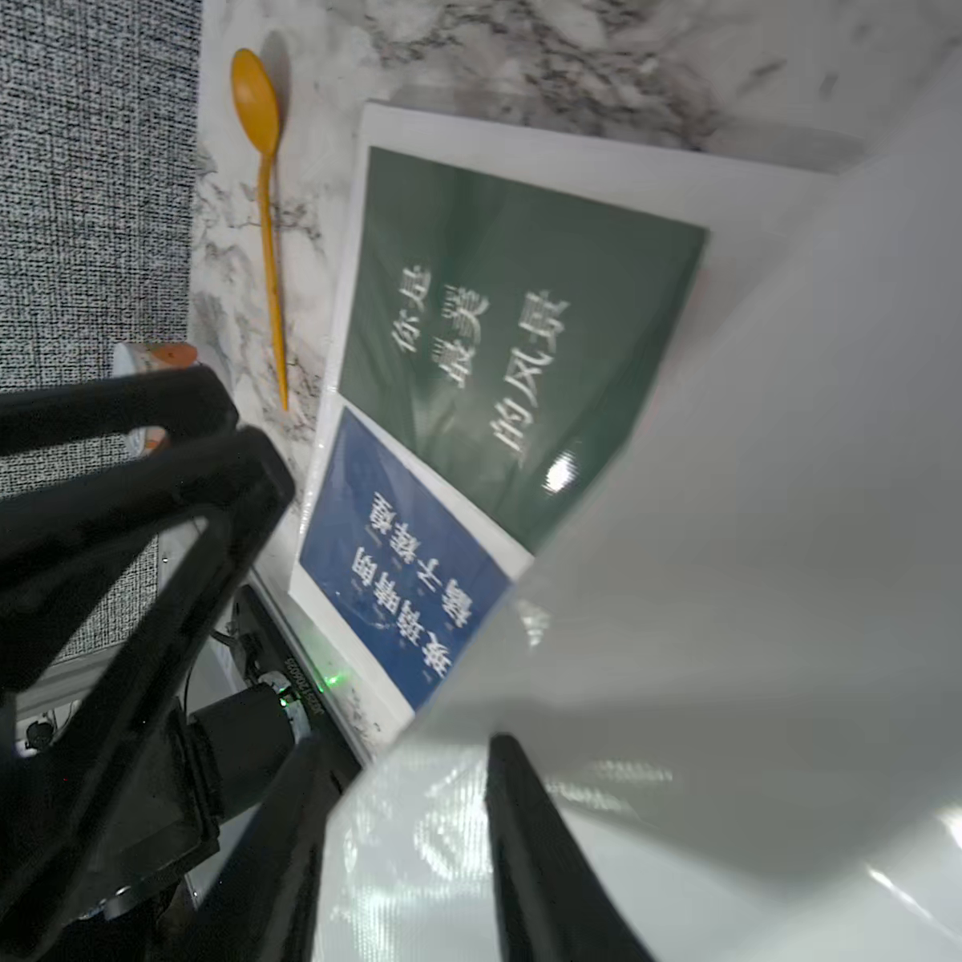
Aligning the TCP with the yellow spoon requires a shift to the left.
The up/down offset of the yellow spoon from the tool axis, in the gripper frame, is 0.132 m up.
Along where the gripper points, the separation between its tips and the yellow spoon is 0.277 m.
